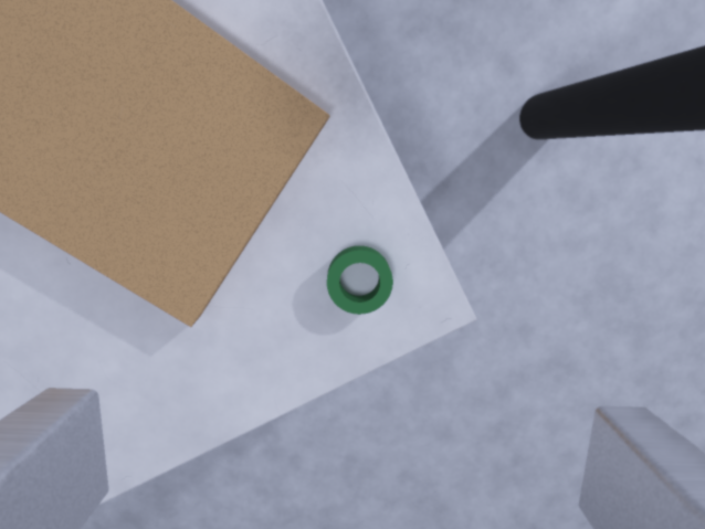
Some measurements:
The box located at [122, 130] appears at a camera distance of 33.3 centimeters.
The vector from the box located at [122, 130] to point [176, 425] has a length of 25.0 centimeters.
Relative to the camera, point [641, 395] sits at a depth of 112.2 centimeters.
Point [53, 224] has a depth from the camera of 34.7 centimeters.
The distance of point [169, 320] from point [417, 370] is about 78.6 centimeters.
Measured in 3D, the distance from point [591, 256] to point [618, 14] is 47.7 centimeters.
